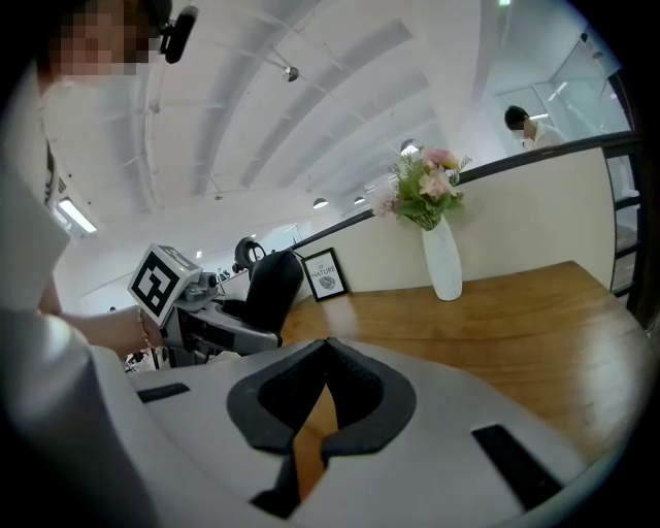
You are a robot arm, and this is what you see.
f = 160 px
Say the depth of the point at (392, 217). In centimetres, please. The point at (392, 217) sits about 45.7cm away.
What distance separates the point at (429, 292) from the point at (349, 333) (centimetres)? Around 24.8cm.
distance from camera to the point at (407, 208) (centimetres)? 27.8cm or so.
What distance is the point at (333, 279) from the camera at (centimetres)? Maybe 64.7cm.
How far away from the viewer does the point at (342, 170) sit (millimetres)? Depth: 4901mm.
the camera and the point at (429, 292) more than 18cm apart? Yes
